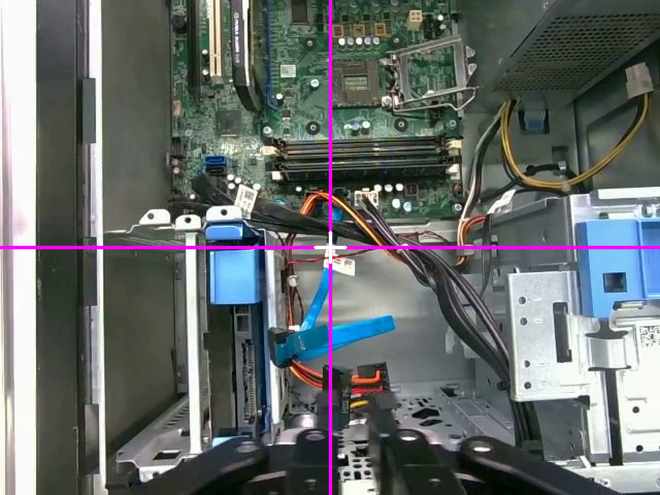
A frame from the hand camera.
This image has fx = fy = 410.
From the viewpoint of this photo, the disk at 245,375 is 202 millimeters away.
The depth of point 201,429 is 199 millimeters.
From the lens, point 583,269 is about 191 millimeters away.
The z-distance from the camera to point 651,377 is 194 millimeters.
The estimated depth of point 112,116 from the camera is 223 millimeters.
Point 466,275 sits 301 millimeters from the camera.
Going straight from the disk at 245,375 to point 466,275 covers 179 millimeters.
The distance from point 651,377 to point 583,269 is 63 millimeters.
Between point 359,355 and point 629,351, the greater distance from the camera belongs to point 359,355.
